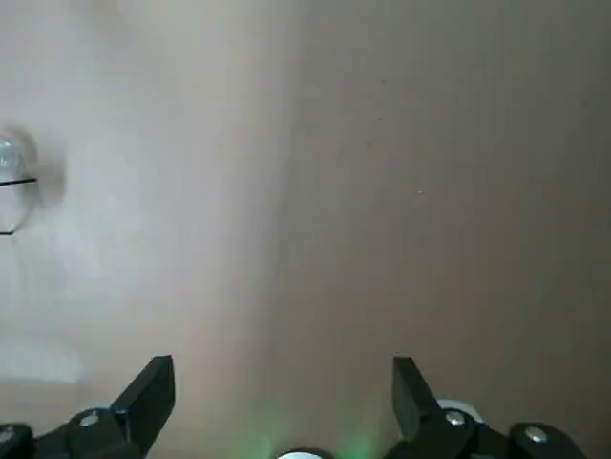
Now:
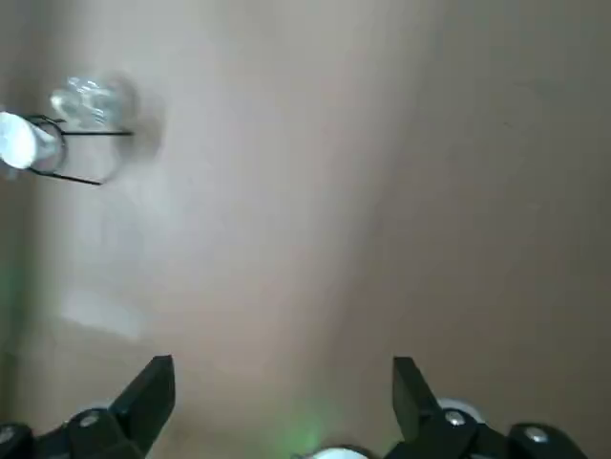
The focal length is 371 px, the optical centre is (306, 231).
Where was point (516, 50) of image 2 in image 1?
[378, 50]
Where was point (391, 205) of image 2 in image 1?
[295, 209]
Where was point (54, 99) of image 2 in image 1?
out of view
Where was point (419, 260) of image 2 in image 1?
[332, 257]
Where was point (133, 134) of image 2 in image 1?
[35, 180]
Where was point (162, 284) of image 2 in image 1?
[92, 322]
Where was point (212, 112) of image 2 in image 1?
[110, 148]
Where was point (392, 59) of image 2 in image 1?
[269, 74]
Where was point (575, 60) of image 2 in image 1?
[431, 53]
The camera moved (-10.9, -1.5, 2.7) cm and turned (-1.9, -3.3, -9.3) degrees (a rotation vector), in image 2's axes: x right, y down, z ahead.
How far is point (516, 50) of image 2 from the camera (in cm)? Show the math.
In image 1: (378, 50)
Lens distortion: small
Without the rotation = (378, 50) rotated by (1.9, 3.3, 9.3) degrees = (432, 48)
Shift in x = 432 - 516 = -84 px
Pixels from centre = 432 - 306 = 126 px
Depth = (focal length × move right - pixels from centre × move ahead) / shift = (371 × (-10.9) - 126 × 2.7) / (-84) = (-4043.9 - 340.2) / (-84) = -4384.1 / (-84) = 52.2 cm
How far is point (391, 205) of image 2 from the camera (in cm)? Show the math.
In image 1: (295, 209)
Lens distortion: small
Without the rotation = (295, 209) rotated by (1.9, 3.3, 9.3) degrees = (321, 197)
Shift in x = 321 - 391 = -70 px
Pixels from centre = 321 - 306 = 15 px
Depth = (focal length × move right - pixels from centre × move ahead) / shift = (371 × (-10.9) - 15 × 2.7) / (-70) = (-4043.9 - 40.5) / (-70) = -4084.4 / (-70) = 58.3 cm
